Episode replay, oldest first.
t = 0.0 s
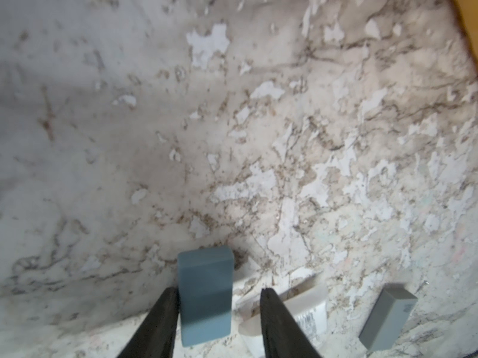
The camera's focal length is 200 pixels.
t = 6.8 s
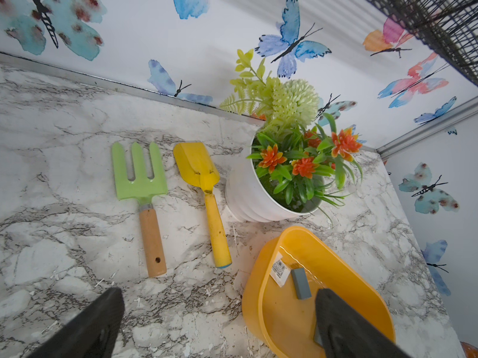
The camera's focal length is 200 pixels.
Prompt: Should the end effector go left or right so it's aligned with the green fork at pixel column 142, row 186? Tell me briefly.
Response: Left, no doubt.

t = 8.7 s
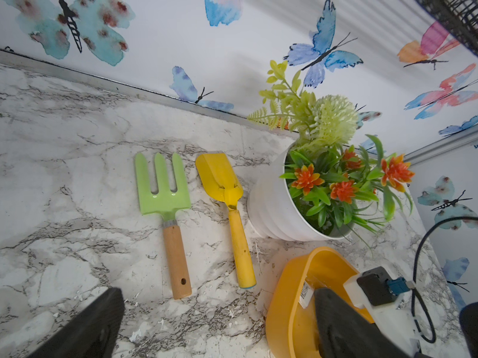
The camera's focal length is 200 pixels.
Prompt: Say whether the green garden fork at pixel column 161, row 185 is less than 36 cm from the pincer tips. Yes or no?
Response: Yes.

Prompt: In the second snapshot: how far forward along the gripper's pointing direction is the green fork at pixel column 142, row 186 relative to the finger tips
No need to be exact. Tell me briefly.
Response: It's 20 cm.

